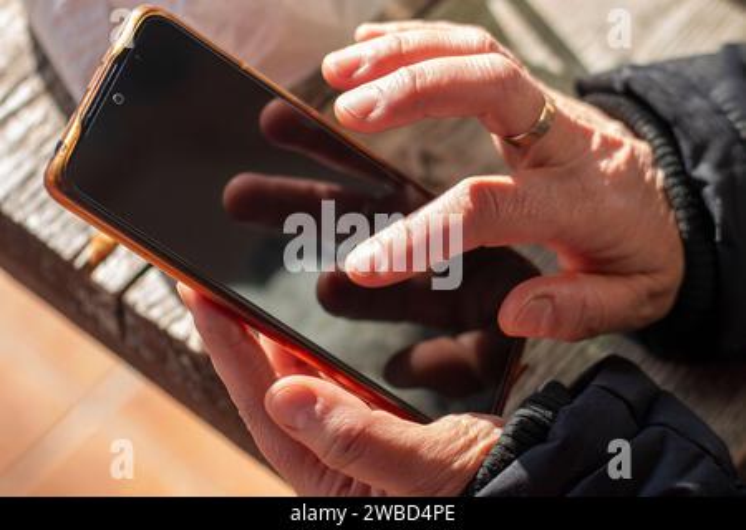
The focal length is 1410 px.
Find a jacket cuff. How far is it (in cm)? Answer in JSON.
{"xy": [690, 229], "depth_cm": 47.7}
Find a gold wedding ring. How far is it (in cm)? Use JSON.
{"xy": [536, 128], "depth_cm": 46.2}
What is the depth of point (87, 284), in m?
0.47
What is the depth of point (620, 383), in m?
0.43
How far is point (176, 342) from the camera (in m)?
0.47
